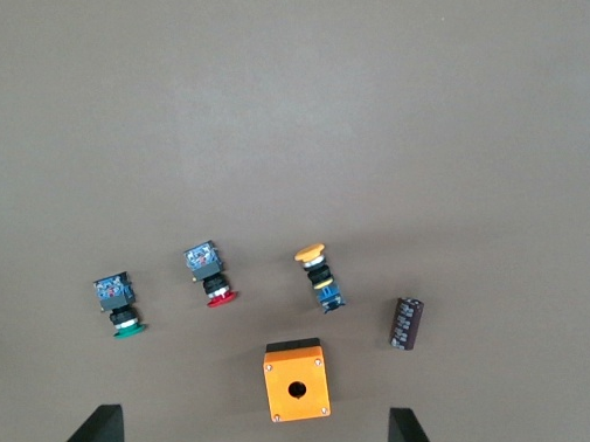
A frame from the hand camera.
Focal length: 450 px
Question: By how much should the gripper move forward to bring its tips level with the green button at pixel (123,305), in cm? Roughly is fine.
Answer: About 39 cm.

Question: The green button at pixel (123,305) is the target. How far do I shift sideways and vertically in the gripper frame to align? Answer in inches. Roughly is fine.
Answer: Left by 8 in; down by 2 in.

